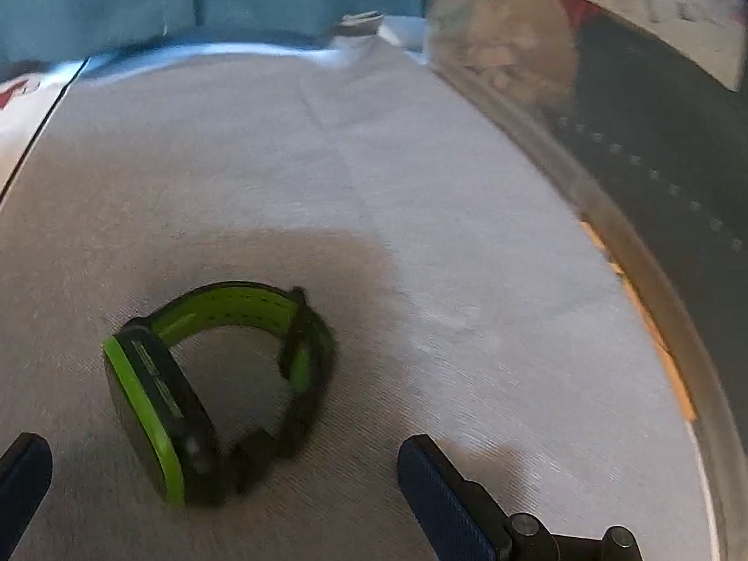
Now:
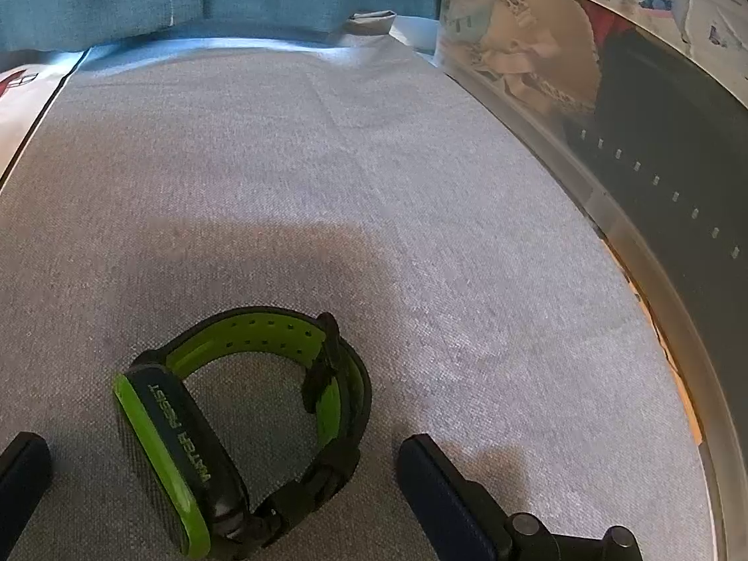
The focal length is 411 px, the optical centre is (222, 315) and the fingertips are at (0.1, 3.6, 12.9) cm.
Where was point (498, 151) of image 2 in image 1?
[477, 140]
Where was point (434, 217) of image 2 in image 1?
[410, 203]
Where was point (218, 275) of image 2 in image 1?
[205, 261]
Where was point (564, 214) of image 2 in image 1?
[542, 197]
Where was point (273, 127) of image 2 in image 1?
[258, 128]
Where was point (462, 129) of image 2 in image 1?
[442, 121]
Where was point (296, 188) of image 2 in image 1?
[278, 182]
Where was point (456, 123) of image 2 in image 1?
[437, 116]
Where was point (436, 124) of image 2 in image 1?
[417, 118]
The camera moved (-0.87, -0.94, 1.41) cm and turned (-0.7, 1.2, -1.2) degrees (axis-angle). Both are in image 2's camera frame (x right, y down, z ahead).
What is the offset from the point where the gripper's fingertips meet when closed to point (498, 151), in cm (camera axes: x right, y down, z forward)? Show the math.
Same point in image 1: (477, 140)
Lens distortion: too large to triangulate
Estimated depth ≈ 20.4 cm
Right of the camera ≈ 17.7 cm
Down from the camera ≈ -10.6 cm
Offset = (right, down, depth) - fingertips = (17.7, -10.6, 20.4) - (0.1, 3.6, 12.9) = (17.6, -14.2, 7.5) cm
Is that point where the fingertips would close? no
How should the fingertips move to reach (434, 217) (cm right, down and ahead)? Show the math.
Same point in image 1: (410, 203)
Lens distortion: too large to triangulate
Estimated depth ≈ 17.0 cm
Right of the camera ≈ 9.9 cm
Down from the camera ≈ -4.6 cm
Offset = (right, down, depth) - fingertips = (9.9, -4.6, 17.0) - (0.1, 3.6, 12.9) = (9.8, -8.2, 4.1) cm
Is that point where the fingertips would close? no
